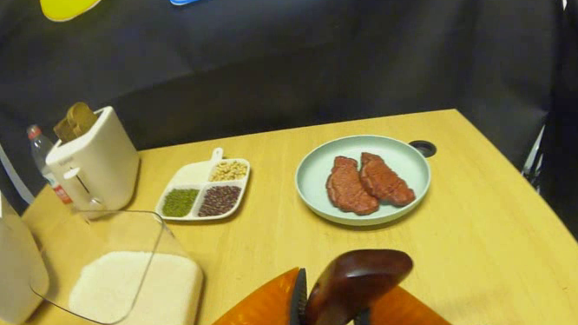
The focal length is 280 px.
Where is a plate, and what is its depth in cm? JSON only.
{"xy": [406, 161], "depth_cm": 42.2}
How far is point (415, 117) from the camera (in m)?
0.56
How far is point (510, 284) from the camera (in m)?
0.23
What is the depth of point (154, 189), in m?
0.46
